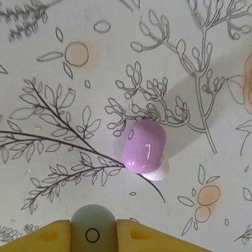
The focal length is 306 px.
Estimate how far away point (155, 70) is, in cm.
12.3
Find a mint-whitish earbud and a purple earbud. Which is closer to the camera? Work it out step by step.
Mint-whitish earbud: at (93, 242), depth ~ 8.5 cm
Purple earbud: at (143, 147), depth ~ 11.5 cm
Compare the depths: 8.5 < 11.5
Closer: mint-whitish earbud
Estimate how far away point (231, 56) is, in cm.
13.2
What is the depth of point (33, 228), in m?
0.123
